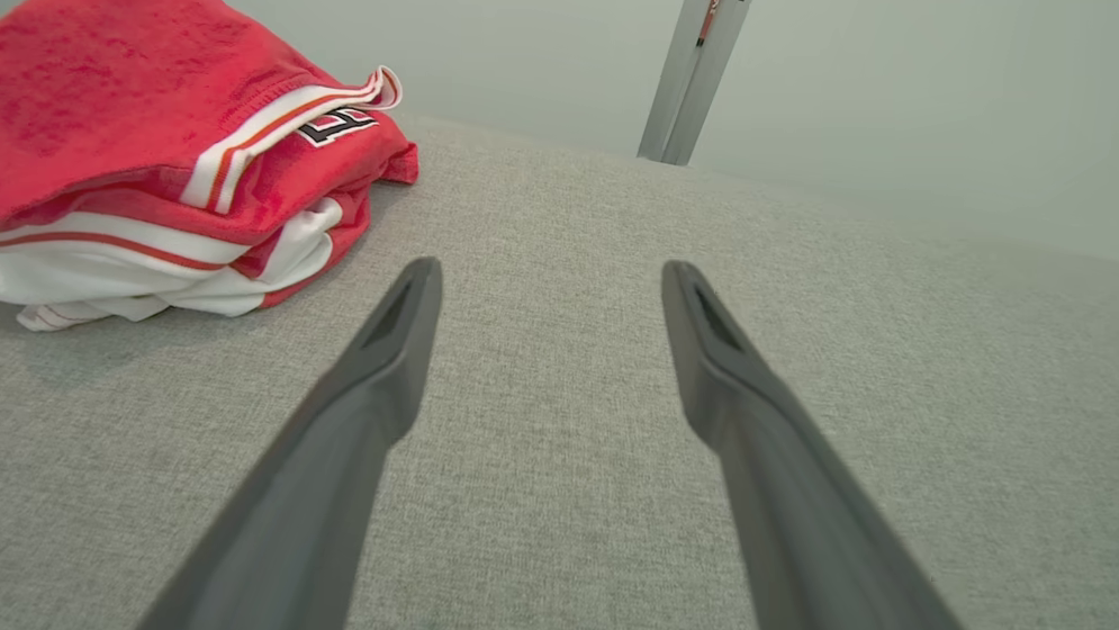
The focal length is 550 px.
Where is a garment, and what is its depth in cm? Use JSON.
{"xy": [143, 161], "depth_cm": 19.5}
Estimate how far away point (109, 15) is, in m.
0.20
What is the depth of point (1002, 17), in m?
0.65
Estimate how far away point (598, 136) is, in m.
0.77
